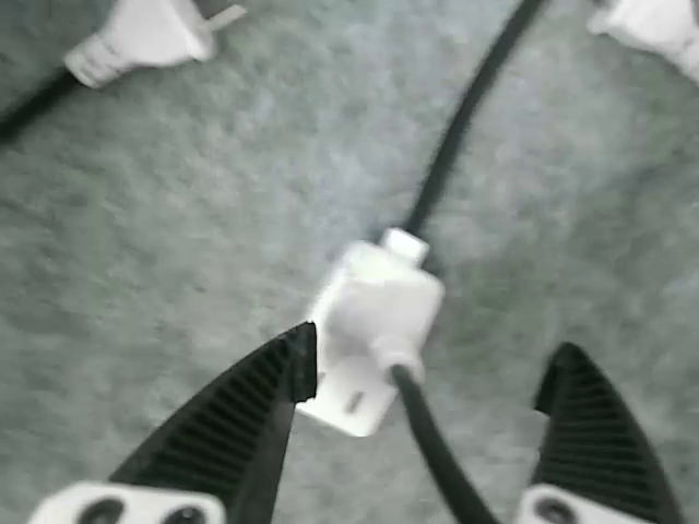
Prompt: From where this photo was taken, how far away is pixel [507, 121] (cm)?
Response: 14.4 cm

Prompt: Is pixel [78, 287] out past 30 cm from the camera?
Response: No

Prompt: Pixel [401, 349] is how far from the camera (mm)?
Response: 119 mm

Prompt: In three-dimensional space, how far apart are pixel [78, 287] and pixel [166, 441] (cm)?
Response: 9.0 cm

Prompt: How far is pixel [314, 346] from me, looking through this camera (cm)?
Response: 11.8 cm

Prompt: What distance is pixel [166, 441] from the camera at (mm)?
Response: 84 mm

